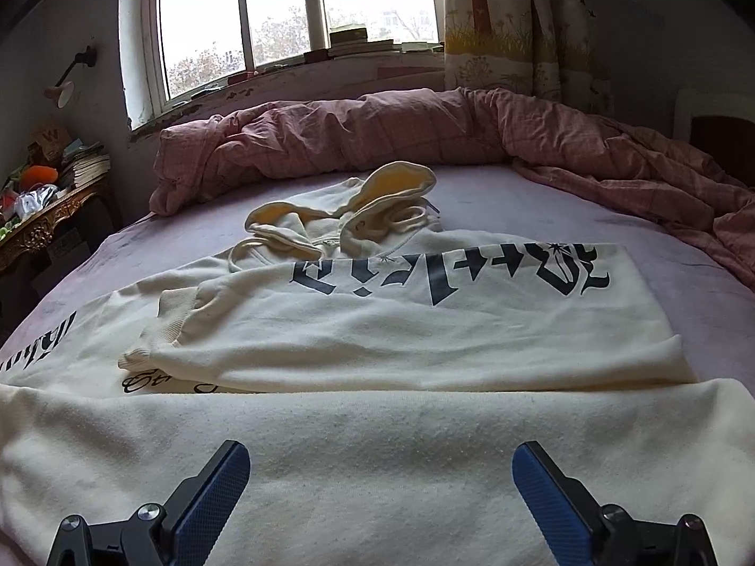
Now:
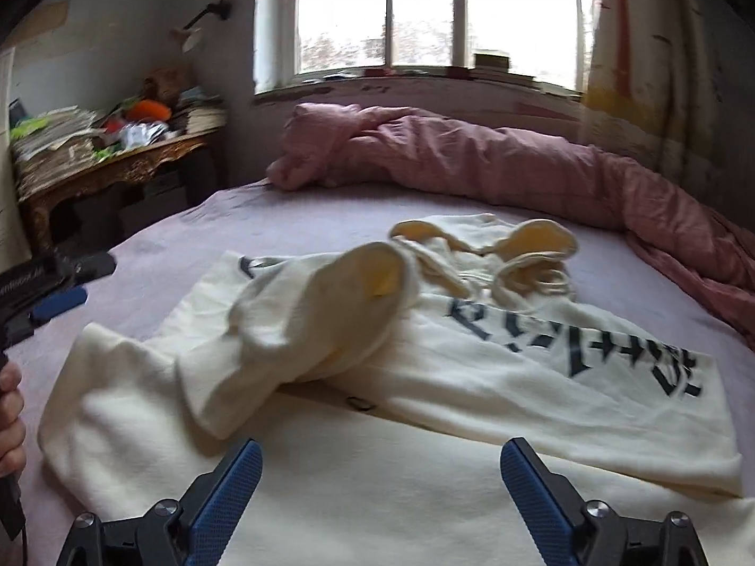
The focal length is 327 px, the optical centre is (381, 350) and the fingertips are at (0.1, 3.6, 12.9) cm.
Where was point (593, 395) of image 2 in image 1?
[464, 316]
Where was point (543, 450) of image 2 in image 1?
[396, 387]
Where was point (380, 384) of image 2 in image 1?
[211, 364]
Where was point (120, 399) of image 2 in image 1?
[26, 442]
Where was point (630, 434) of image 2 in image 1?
[518, 345]
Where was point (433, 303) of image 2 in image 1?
[278, 274]
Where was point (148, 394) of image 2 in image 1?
[49, 431]
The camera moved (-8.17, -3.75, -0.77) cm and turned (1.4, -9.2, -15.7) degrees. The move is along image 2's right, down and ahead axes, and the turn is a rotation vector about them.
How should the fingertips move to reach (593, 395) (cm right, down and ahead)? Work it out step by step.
In image 1: (464, 316)
Lens distortion: too large to triangulate
Estimated depth ≈ 24.7 cm
Right of the camera ≈ 19.1 cm
Down from the camera ≈ 4.1 cm
Offset = (right, down, depth) - fingertips = (19.1, 4.1, 24.7) - (0.1, 3.6, 12.9) = (19.0, 0.5, 11.8) cm
Between the fingers? no
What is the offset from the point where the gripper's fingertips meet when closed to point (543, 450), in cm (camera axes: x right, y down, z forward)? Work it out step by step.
In image 1: (396, 387)
Lens distortion: too large to triangulate
Estimated depth ≈ 20.1 cm
Right of the camera ≈ 11.3 cm
Down from the camera ≈ 7.0 cm
Offset = (right, down, depth) - fingertips = (11.3, 7.0, 20.1) - (0.1, 3.6, 12.9) = (11.2, 3.4, 7.2) cm
Between the fingers? no
